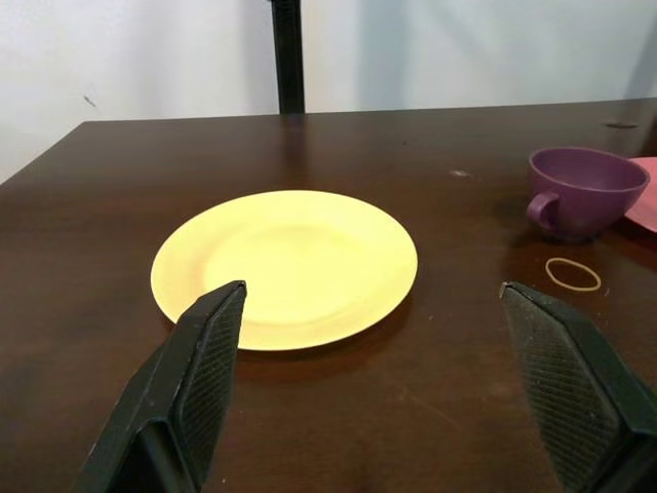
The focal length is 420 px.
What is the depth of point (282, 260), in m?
0.333
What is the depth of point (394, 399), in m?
0.231
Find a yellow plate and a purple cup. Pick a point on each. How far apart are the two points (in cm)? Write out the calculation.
Yellow plate: pixel (326, 264), depth ≈ 32.6 cm
Purple cup: pixel (569, 192), depth ≈ 33.0 cm
Offset across the image ≈ 20.1 cm
Depth offset = 33.0 - 32.6 = 0.4 cm
Straight-line distance = sqrt(offset across the image^2 + depth offset^2) = sqrt(20.1^2 + 0.4^2) = 20.1 cm
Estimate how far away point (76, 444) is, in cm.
21.2
